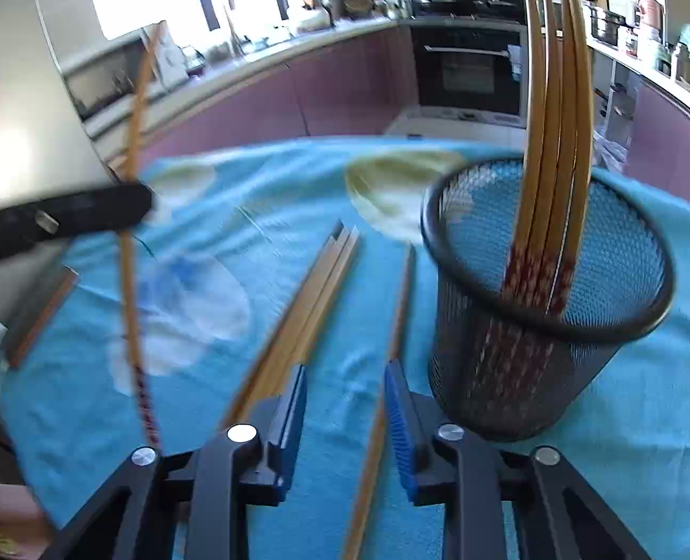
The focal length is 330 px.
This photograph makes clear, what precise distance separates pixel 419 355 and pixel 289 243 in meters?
0.136

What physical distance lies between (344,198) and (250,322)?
138 mm

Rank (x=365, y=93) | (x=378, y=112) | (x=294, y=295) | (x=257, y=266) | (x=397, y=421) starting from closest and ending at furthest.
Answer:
1. (x=397, y=421)
2. (x=294, y=295)
3. (x=257, y=266)
4. (x=365, y=93)
5. (x=378, y=112)

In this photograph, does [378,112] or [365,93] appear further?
[378,112]

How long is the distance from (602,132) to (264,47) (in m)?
1.787

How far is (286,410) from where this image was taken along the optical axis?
9.0cm

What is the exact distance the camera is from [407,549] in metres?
0.102

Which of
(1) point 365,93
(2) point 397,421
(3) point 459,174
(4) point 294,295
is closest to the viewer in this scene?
(2) point 397,421

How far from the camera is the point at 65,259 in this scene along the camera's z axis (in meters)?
0.334

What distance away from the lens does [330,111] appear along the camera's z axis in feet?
4.138

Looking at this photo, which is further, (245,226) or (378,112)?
(378,112)

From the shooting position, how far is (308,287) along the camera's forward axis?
21.4cm

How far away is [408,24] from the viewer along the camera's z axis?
1687 mm

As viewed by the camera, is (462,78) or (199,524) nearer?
(199,524)

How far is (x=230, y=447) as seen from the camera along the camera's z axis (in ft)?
0.225

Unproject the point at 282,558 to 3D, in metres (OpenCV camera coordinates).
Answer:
(-0.028, 0.125, 0.105)

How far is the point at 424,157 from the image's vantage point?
28.0 cm

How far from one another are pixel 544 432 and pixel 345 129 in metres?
1.516

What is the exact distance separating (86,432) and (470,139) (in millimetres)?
2206

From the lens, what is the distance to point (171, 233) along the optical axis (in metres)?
0.301

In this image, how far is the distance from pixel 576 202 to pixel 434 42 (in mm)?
2324

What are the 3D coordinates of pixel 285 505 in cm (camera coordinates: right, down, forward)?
(-2.8, 10.5, 12.4)

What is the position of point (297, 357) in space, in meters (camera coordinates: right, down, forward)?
(-0.026, 0.043, 0.177)
